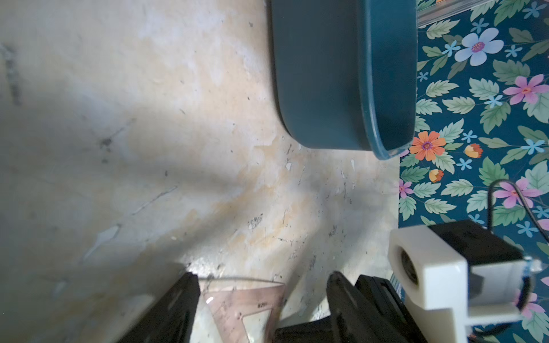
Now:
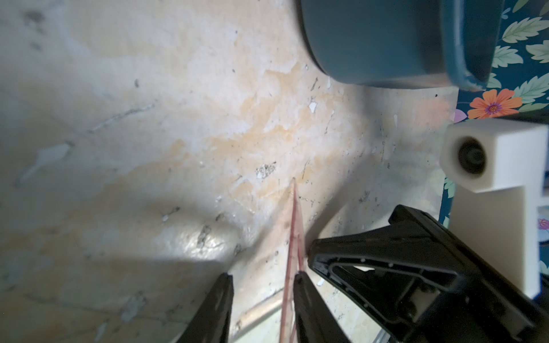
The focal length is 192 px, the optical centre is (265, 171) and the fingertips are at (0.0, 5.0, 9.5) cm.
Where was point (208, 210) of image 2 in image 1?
[212, 262]
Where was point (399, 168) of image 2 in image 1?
[360, 201]
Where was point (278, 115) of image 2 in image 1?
[263, 177]
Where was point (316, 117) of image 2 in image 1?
[291, 173]
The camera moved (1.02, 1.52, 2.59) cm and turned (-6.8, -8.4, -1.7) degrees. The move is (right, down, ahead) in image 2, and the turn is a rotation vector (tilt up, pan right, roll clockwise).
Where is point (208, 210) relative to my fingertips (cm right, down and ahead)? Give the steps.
In image 1: (212, 262)
Lens distortion: small
Without the rotation = (212, 262) rotated by (6.8, 8.4, 1.7) degrees = (241, 232)
Parallax in x = 241 - 208 = 33 px
Pixels from centre = 241 - 265 = -24 px
Depth = (focal length * move right - pixels from centre * move ahead) / parallax = (192 * 1.02 - (-24) * 2.59) / 33 = (195.84 - (-62.16)) / 33 = 258 / 33 = 7.8 cm
Right of the camera = (x - centre x) * depth / focal length = (208 - 265) * 7.8 / 192 = -2.3 cm
Down from the camera = (y - centre y) * depth / focal length = (210 - 171) * 7.8 / 192 = 1.6 cm
Offset = (right, down, depth) - fingertips = (-2.3, 1.6, 7.8) - (0.0, 5.0, 9.5) = (-2.3, -3.4, -1.7) cm
Between the fingers? no
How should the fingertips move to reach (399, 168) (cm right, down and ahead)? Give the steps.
In image 1: (360, 201)
Lens distortion: small, but non-square pixels can throw off triangulation
Depth: about 22.8 cm
Right of the camera = (x - centre x) * depth / focal length = (399 - 265) * 22.8 / 192 = 15.9 cm
Down from the camera = (y - centre y) * depth / focal length = (168 - 171) * 22.8 / 192 = -0.4 cm
Offset = (right, down, depth) - fingertips = (15.9, -0.4, 22.8) - (0.0, 5.0, 9.5) = (15.9, -5.4, 13.3) cm
Between the fingers? no
